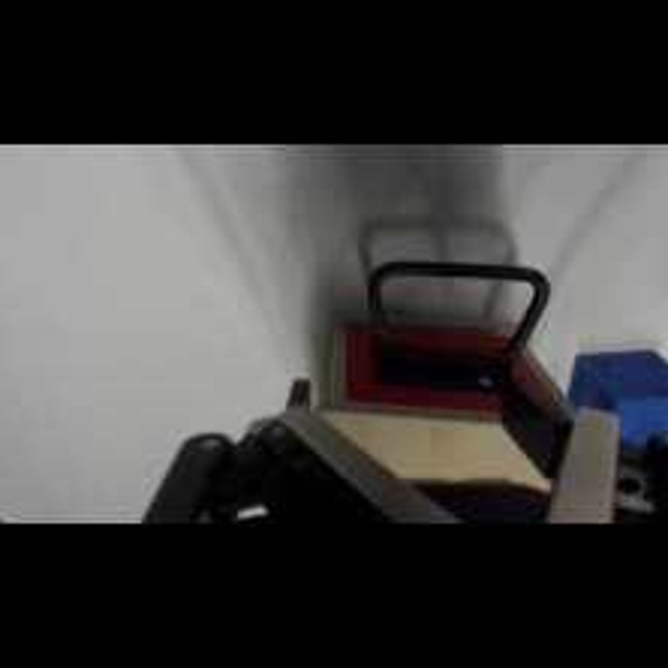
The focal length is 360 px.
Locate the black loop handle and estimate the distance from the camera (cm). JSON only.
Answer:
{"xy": [452, 314], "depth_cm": 27.2}

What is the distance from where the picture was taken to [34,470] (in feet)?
1.243

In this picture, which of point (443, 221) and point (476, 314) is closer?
point (443, 221)

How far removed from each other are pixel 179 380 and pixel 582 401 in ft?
1.076

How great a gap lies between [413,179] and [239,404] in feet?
0.756

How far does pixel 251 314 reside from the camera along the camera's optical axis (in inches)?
11.02

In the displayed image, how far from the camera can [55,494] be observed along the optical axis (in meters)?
0.396

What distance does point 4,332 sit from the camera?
0.298 meters

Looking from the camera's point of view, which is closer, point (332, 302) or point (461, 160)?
point (461, 160)

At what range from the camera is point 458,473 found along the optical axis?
19.7 centimetres

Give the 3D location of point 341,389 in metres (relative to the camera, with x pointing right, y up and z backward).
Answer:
(0.004, -0.032, -0.205)

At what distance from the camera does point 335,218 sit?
0.242 metres

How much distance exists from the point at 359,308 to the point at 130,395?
22.0cm

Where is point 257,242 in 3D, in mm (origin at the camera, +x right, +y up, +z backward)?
(-53, 64, -253)

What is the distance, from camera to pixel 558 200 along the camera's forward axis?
230 mm

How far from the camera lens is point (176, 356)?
0.991 ft

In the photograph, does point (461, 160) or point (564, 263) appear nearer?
point (461, 160)

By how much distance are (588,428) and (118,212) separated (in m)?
0.283
